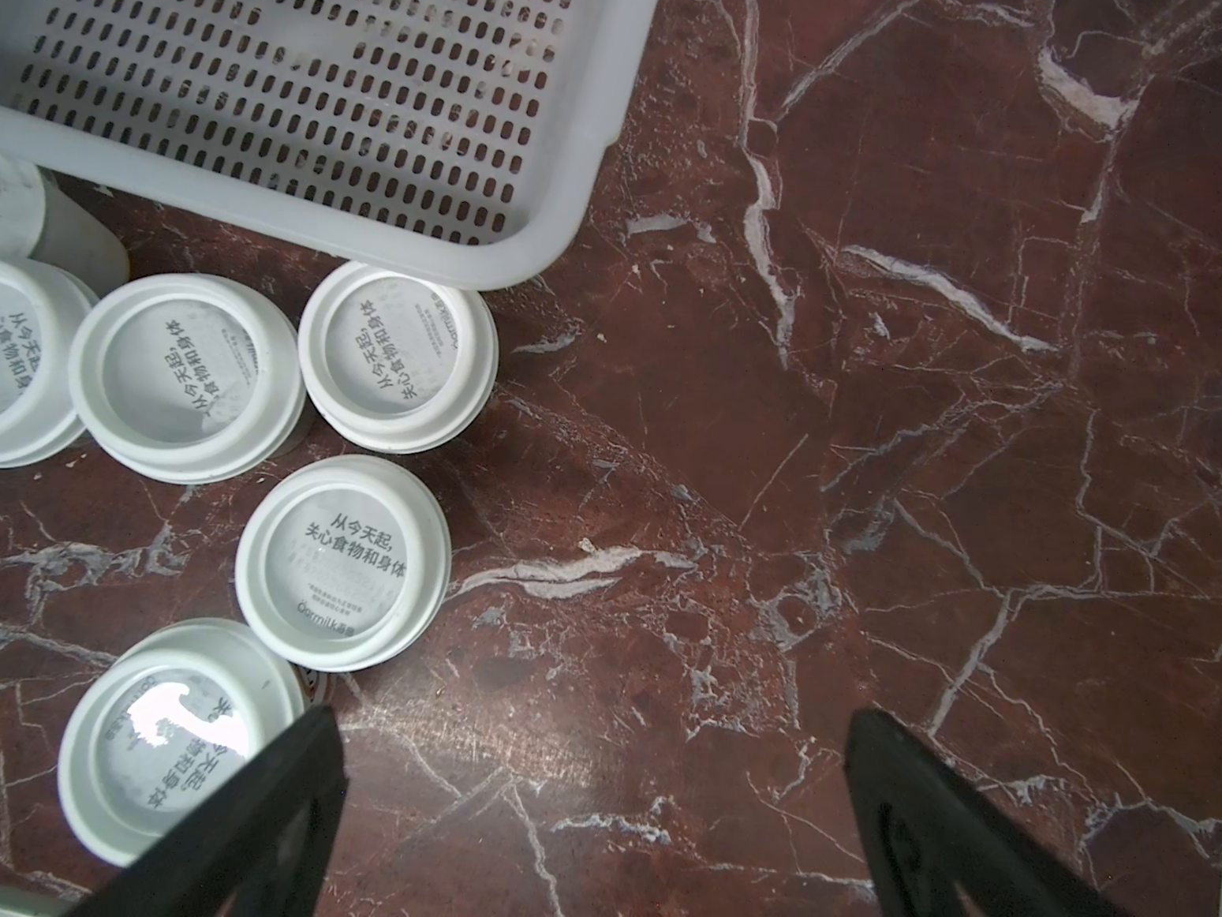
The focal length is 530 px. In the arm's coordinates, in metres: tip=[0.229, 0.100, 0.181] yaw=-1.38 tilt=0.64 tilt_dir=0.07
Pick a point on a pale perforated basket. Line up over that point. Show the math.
Pale perforated basket: pixel (387, 116)
Where the gripper would land: (566, 609)
Gap right in the image ≈ -0.097 m
Gap up in the image ≈ 0.236 m
Image right, in the arm's axes = (cos(yaw), sin(yaw)) = (cos(-1.38), sin(-1.38)) = (0.190, -0.982)
Image up, in the arm's axes = (-sin(yaw), cos(yaw)) = (0.982, 0.190)
Move = gap right * image right + gap up * image up = -0.097 * (0.190, -0.982) + 0.236 * (0.982, 0.190) = (0.213, 0.140) m
New position = tip + move = (0.229, 0.100) + (0.213, 0.140) = (0.442, 0.240) m
Length of the move = sqrt(0.213^2 + 0.140^2) = 0.255 m
Lined up already (within 0.02 m)? 0.255 >= 0.02, so no
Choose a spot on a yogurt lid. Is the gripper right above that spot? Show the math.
Yogurt lid: pixel (345, 547)
Where the gripper would land: (566, 609)
Gap right in the image ≈ -0.083 m
Gap up in the image ≈ 0.029 m
Image right, in the arm's axes = (cos(yaw), sin(yaw)) = (cos(-1.38), sin(-1.38)) = (0.190, -0.982)
Image up, in the arm's axes = (-sin(yaw), cos(yaw)) = (0.982, 0.190)
Move = gap right * image right + gap up * image up = -0.083 * (0.190, -0.982) + 0.029 * (0.982, 0.190) = (0.013, 0.087) m
New position = tip + move = (0.229, 0.100) + (0.013, 0.087) = (0.242, 0.187) m
Length of the move = sqrt(0.013^2 + 0.087^2) = 0.088 m
Lined up (within 0.02 m)? 0.088 >= 0.02, so no
